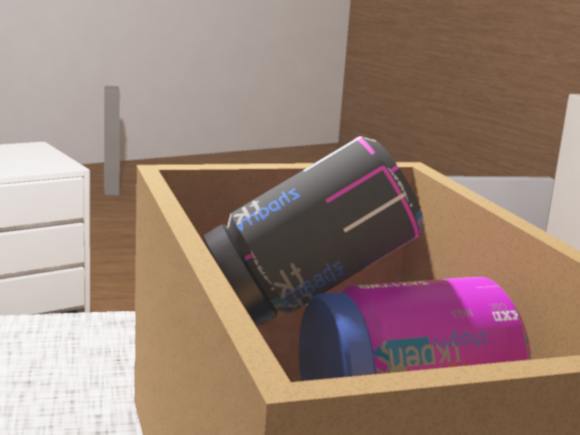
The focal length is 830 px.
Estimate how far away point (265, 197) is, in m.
0.441
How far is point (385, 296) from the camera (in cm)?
41.6
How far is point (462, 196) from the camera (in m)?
0.515
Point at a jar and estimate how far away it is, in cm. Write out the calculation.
Pixel: (315, 229)
Edge pixels: (286, 180), (346, 279)
Span in the image = √((346 - 286)² + (279 - 180)²) = 116 px
Physical span ≈ 6.1 cm
Depth = focal length × physical span / span in the image = 830 × 6.1 / 116 = 43.6 cm
